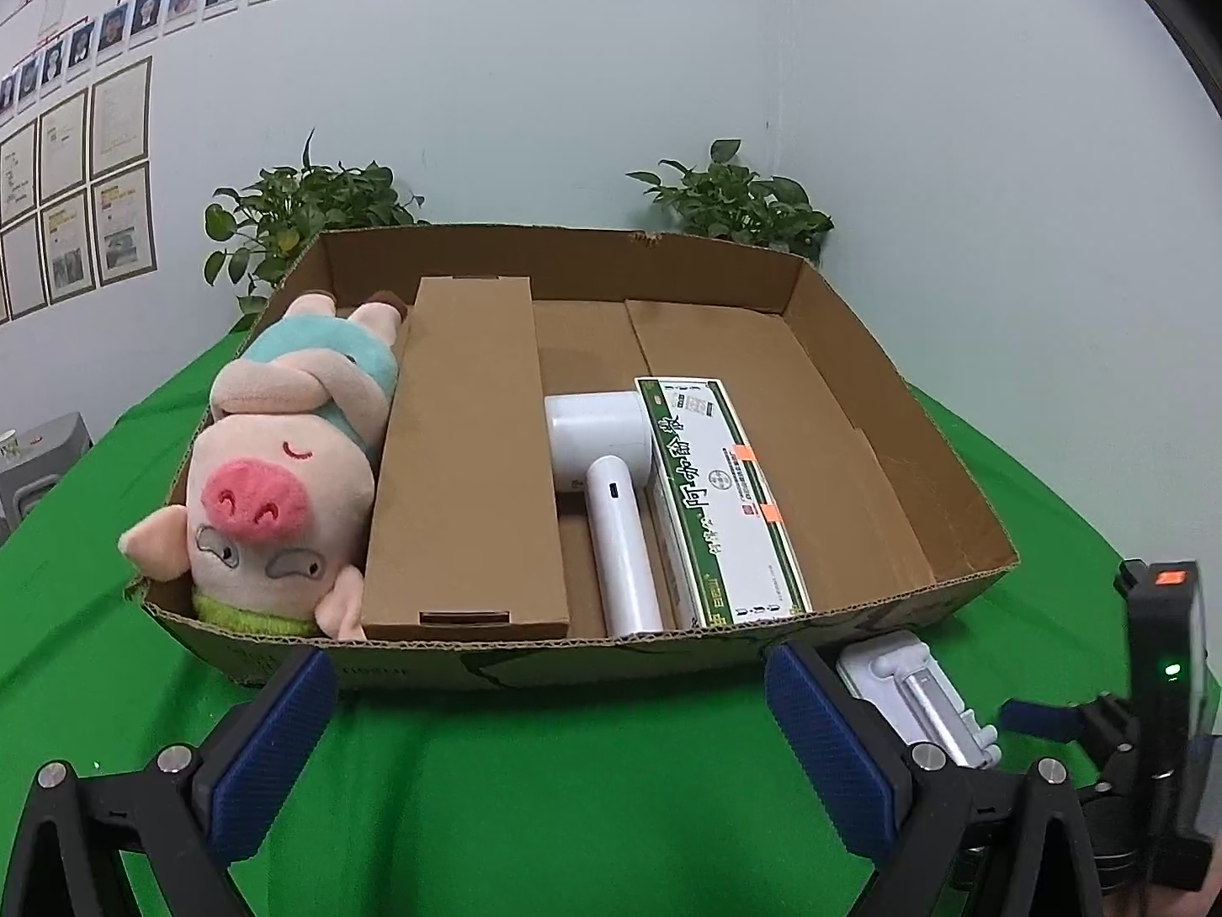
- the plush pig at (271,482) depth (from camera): 7.6 in
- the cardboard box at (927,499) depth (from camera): 12.6 in
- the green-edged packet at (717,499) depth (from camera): 11.6 in
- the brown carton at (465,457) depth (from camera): 10.1 in
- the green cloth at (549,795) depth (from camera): 8.2 in
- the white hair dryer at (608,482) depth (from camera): 11.5 in
